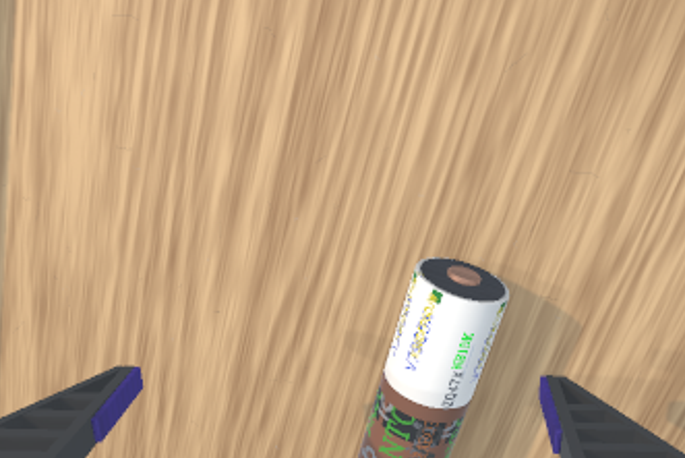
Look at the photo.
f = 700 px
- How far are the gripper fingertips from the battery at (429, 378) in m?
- 0.020 metres
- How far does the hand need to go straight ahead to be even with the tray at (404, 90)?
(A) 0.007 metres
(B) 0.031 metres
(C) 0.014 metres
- (B) 0.031 metres
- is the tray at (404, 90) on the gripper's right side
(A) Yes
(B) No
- (A) Yes
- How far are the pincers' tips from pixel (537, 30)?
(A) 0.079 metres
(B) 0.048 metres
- (A) 0.079 metres
